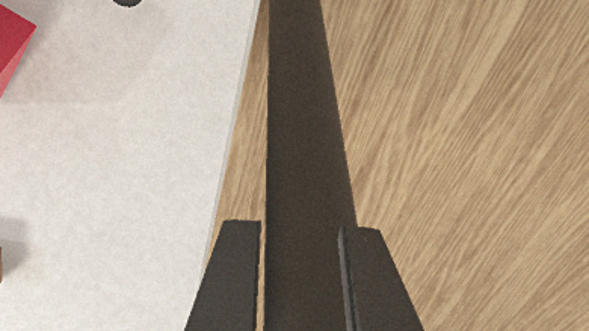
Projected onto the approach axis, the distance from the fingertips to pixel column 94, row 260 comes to 8.4 cm.
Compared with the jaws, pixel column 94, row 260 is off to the left.
